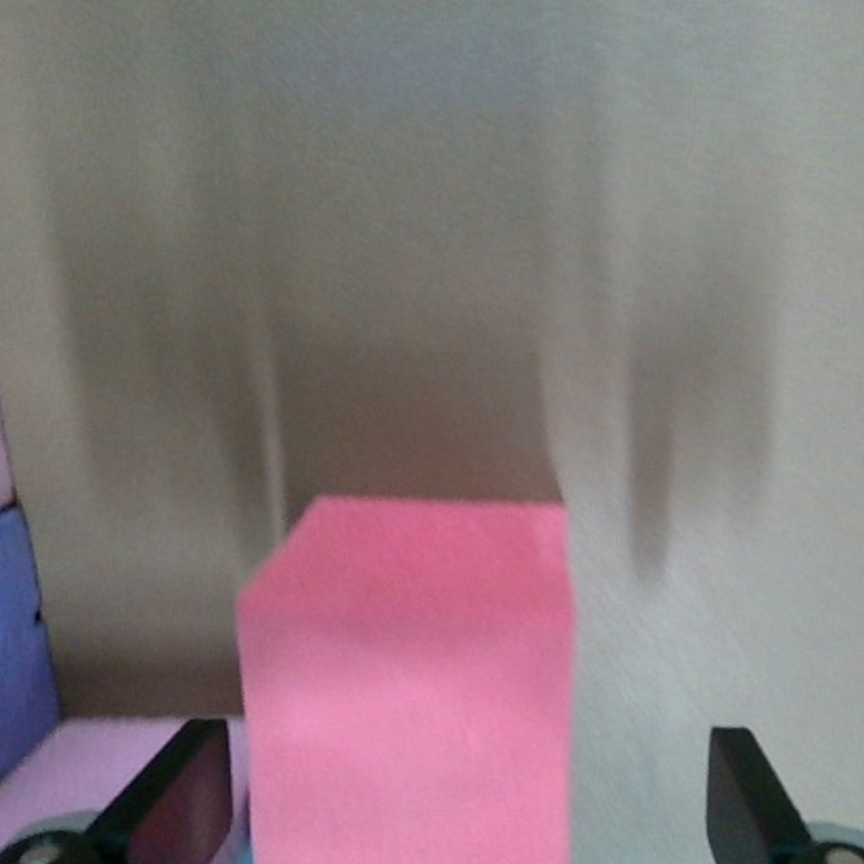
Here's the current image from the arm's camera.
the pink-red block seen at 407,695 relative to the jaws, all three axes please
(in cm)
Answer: left: 0.8 cm, up: 2.7 cm, back: 3.0 cm
